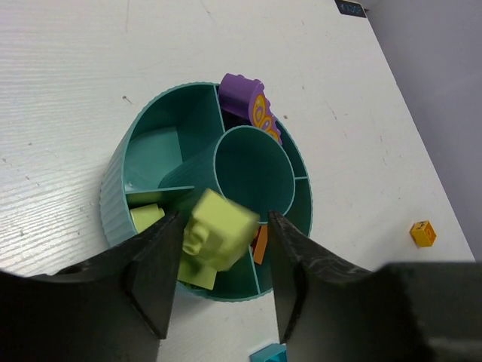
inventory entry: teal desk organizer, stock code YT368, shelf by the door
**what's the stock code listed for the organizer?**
YT368

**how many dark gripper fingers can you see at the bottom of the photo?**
there are two dark gripper fingers.

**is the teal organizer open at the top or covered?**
open at the top

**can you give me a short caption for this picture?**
gripper above a teal organizer with colourful blocks

